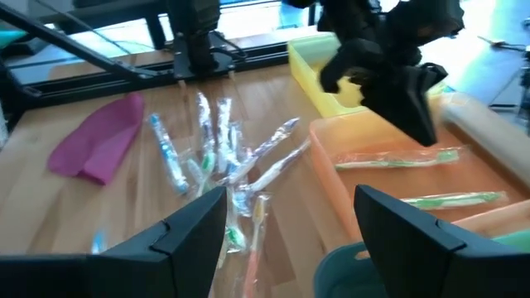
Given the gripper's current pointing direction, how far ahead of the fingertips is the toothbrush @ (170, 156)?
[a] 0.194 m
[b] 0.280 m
b
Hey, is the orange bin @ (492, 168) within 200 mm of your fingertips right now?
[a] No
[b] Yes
a
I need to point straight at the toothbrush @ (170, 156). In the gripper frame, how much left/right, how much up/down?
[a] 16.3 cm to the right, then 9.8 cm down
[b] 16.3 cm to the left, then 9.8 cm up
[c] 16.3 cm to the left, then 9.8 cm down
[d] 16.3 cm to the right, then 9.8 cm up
c
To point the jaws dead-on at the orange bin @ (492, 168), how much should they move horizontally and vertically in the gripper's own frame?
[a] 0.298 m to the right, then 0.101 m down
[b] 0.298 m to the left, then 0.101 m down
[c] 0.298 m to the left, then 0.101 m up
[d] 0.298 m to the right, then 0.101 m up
a
